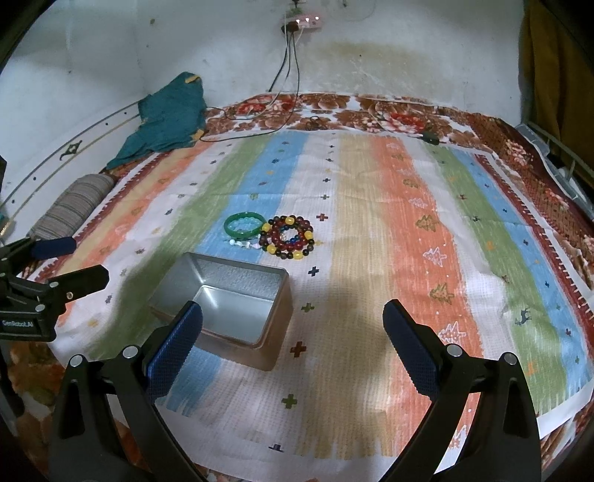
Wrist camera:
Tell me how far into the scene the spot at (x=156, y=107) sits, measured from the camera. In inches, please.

Around 34.0 inches.

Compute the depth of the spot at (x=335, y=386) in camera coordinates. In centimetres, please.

Around 19.0 centimetres.

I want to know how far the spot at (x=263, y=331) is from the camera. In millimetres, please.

Around 182 millimetres.

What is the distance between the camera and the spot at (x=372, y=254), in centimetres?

Around 31.8 centimetres.

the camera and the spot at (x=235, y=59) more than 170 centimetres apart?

Nope.

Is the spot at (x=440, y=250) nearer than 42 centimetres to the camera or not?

Yep.

